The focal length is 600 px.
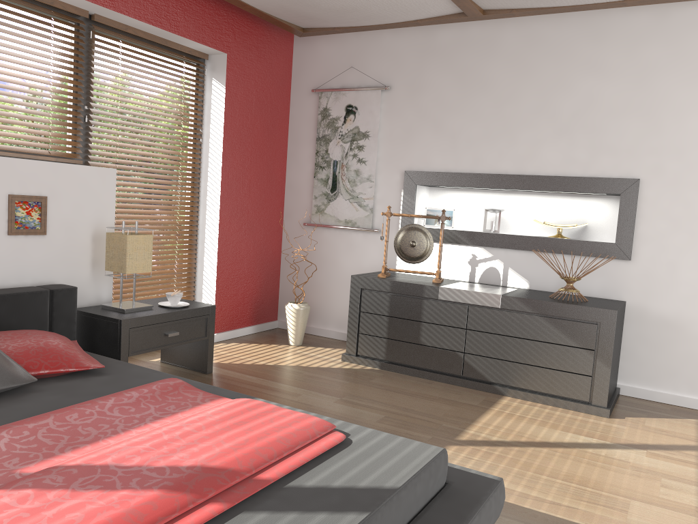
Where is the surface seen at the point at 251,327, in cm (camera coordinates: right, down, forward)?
(-79, 53, 487)

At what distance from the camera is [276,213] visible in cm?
503

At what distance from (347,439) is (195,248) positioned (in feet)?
9.24

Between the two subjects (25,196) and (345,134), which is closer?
(25,196)

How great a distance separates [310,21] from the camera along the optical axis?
430 cm

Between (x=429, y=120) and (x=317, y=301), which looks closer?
(x=429, y=120)

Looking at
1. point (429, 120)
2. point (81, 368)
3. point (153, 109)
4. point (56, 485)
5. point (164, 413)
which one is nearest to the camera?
point (56, 485)

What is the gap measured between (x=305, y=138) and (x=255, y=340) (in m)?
1.70

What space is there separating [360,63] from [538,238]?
1927 millimetres

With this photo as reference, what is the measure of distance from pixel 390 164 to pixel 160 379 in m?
2.67

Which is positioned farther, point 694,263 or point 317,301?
point 317,301

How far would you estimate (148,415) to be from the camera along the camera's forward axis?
2.02m

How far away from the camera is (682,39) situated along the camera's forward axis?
3.62 metres

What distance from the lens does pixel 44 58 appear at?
11.1 ft

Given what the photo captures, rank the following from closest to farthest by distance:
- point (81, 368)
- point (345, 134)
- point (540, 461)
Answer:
point (81, 368) → point (540, 461) → point (345, 134)

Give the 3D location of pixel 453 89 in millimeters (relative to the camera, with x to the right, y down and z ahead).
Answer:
(750, -1239, 4334)

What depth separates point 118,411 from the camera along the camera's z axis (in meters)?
2.02

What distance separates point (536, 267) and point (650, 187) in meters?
0.86

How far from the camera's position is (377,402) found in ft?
11.1

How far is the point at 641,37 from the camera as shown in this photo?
373 centimetres

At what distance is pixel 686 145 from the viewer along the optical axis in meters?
3.63

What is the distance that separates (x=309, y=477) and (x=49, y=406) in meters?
1.03

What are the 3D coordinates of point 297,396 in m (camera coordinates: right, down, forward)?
(-0.29, 0.75, 3.38)
